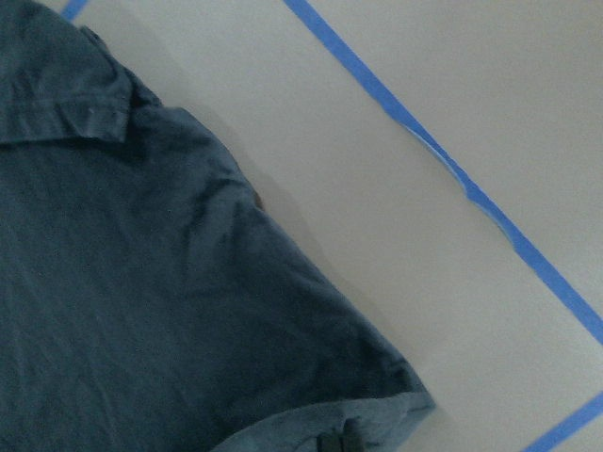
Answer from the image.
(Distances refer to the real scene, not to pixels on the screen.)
Straight-line distance, point (497, 109) to point (40, 269): 29.2 centimetres.
Straight-line distance, point (37, 75) to point (511, 224): 29.6 centimetres.
Straight-line distance, point (446, 137) to point (181, 150): 15.7 centimetres.
Point (511, 224) has a depth from the camera of 25.6 centimetres.
